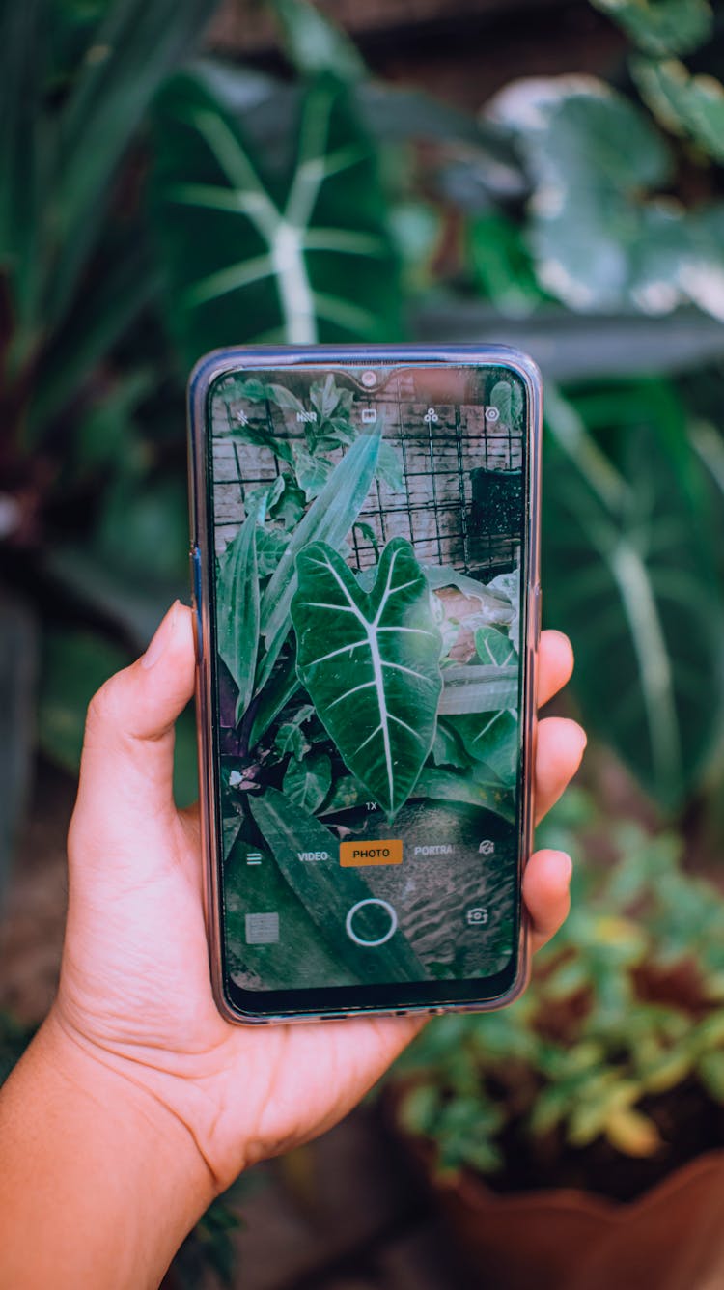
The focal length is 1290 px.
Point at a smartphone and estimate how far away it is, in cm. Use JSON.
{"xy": [366, 675], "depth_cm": 30.8}
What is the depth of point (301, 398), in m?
0.30
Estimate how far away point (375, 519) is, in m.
0.30
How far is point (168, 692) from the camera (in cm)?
29.2
